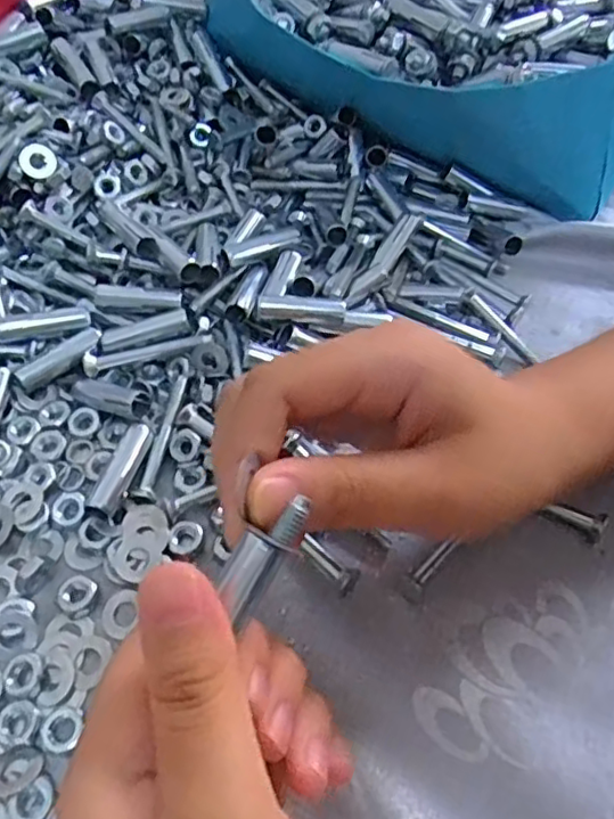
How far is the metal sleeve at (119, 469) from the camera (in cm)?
26.6
